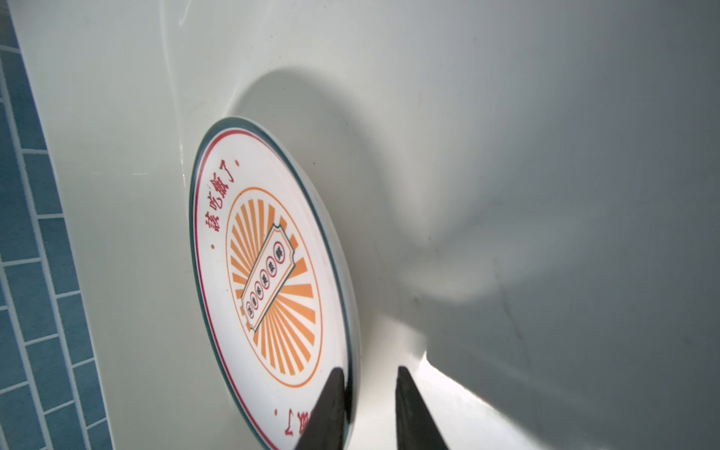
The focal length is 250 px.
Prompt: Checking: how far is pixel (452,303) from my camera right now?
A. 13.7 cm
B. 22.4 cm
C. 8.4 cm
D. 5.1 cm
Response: C.

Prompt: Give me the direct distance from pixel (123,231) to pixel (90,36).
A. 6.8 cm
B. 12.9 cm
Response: B.

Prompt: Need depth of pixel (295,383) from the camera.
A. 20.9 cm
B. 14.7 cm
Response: B.

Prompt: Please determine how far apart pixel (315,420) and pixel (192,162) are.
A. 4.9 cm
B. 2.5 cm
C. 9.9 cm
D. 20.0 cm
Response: D.

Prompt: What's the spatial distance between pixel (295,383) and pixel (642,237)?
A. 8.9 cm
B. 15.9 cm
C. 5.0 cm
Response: B.

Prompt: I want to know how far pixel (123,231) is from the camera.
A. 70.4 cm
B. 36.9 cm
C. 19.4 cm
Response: C.

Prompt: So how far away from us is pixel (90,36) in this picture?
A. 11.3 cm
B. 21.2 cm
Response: A.

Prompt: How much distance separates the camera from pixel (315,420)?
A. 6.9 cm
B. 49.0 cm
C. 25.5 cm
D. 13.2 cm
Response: A.

